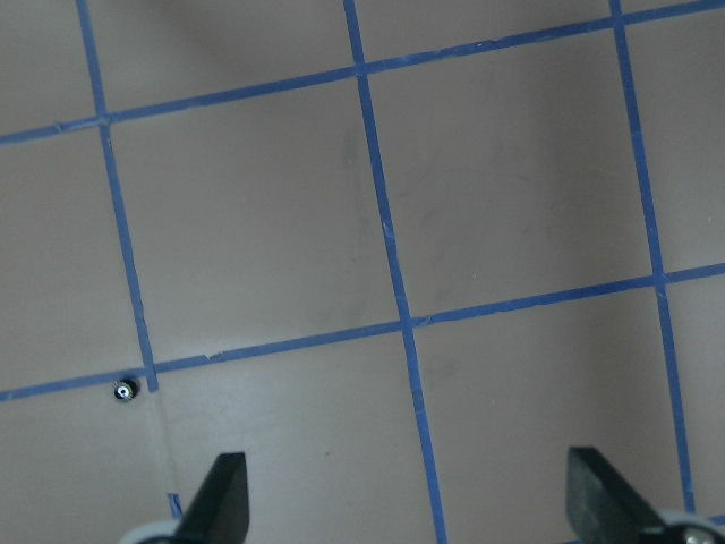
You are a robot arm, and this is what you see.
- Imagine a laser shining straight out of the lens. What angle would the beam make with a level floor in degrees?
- ~87 deg
